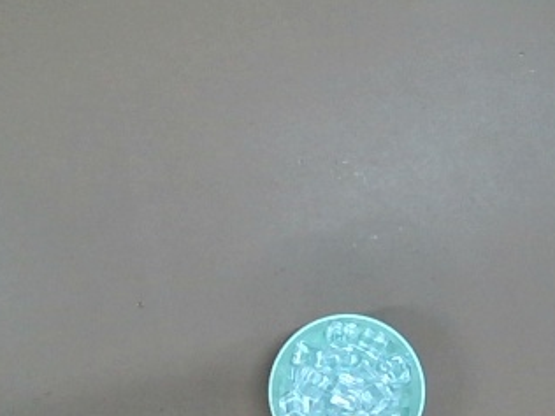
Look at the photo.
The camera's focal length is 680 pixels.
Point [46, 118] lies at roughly 0.650 meters from the camera.
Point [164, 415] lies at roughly 0.624 meters from the camera.
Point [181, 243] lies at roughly 0.633 meters from the camera.
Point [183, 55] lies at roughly 0.643 meters from the camera.
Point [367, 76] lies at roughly 0.627 meters from the camera.
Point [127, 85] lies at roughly 0.646 meters from the camera.
